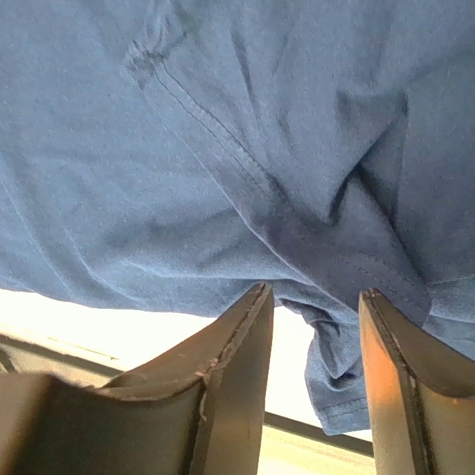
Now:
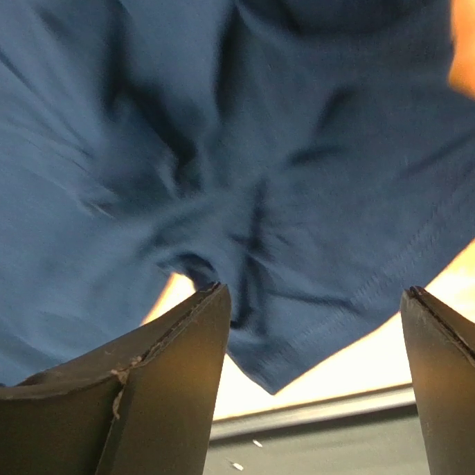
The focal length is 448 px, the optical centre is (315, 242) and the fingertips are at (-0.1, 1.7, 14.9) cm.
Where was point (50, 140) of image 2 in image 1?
[240, 148]
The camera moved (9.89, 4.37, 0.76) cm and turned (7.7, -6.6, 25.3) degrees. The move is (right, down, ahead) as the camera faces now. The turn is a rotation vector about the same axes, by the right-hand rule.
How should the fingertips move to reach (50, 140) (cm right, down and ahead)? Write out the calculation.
Same point in image 1: (240, 148)
Lens distortion: small
Without the rotation = (240, 148) rotated by (-7.7, 6.6, -25.3) degrees = (272, 237)
Parallax in x = 272 - 50 = 222 px
Pixels from centre = 272 - 315 = -43 px
Depth = (focal length · move right - pixels from centre · move ahead) / parallax = (448 · 9.89 - (-43) · 0.76) / 222 = (4430.72 - (-32.68)) / 222 = 4463.4 / 222 = 20.1 cm
Right of the camera ≈ -12.1 cm
Down from the camera ≈ -4.6 cm
From the fingertips = (right, down, depth) - fingertips = (-12.1, -4.6, 20.1) - (-0.1, 1.7, 14.9) = (-12.0, -6.3, 5.2) cm
Would closing now pinch that exact spot? no
